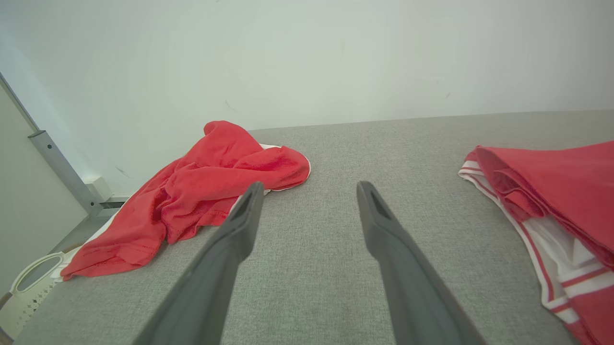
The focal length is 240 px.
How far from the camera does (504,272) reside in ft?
0.61

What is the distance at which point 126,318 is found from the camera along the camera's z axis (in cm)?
19.5

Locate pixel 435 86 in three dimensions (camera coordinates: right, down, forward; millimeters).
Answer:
(318, -247, 573)

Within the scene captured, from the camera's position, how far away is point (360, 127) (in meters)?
0.43

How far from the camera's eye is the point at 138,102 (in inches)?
25.31

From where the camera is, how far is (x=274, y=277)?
20.7cm

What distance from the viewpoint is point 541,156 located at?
23.5 centimetres

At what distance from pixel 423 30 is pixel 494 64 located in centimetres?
19.8

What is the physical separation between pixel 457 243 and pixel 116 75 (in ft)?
2.77

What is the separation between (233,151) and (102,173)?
30.37 inches

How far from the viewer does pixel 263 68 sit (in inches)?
22.68

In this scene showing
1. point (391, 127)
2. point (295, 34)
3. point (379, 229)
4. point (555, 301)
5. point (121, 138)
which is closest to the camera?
point (379, 229)

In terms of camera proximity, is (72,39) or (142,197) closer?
(142,197)

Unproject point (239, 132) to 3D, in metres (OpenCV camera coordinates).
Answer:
(-0.105, -0.080, 0.350)

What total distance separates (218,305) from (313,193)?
21.9 cm

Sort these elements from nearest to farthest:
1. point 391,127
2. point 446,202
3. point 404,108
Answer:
point 446,202, point 391,127, point 404,108

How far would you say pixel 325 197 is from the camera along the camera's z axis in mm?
272

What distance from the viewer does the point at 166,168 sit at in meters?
0.36

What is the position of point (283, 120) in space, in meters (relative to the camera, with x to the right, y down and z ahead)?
(-0.069, -0.179, 0.645)

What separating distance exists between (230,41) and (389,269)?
0.64 meters

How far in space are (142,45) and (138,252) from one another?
588 mm

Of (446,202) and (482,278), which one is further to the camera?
(446,202)
